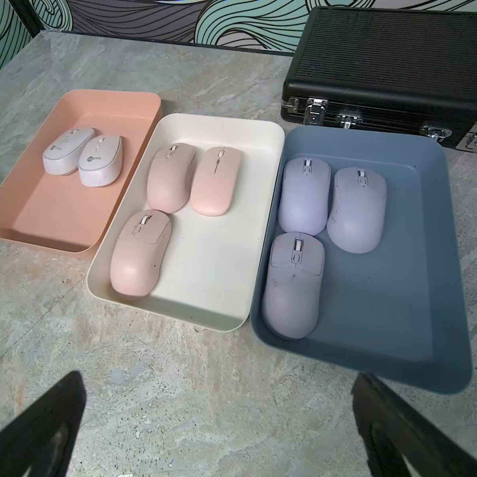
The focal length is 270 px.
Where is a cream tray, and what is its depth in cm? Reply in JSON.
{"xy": [198, 269], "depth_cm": 33.4}
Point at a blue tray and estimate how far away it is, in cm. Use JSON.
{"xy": [383, 310], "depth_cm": 28.7}
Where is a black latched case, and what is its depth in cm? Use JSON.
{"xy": [412, 74], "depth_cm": 35.7}
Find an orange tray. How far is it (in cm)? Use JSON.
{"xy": [58, 214], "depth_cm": 40.0}
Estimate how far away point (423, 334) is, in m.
0.27
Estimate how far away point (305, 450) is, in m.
0.24
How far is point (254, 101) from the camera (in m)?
0.46
